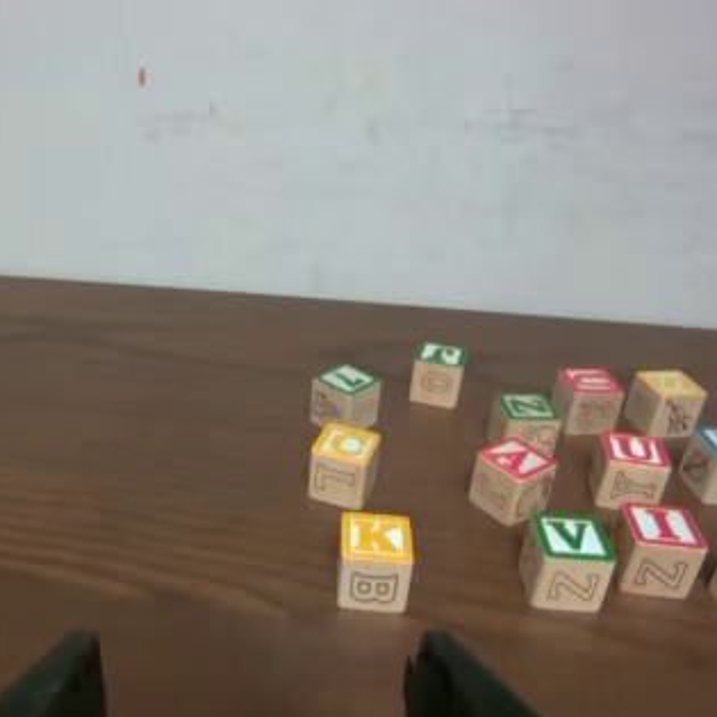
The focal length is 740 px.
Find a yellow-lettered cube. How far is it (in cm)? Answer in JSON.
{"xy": [374, 565], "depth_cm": 31.0}
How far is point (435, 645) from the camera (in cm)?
8.8
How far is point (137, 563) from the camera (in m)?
0.347
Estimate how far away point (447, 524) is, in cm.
37.4
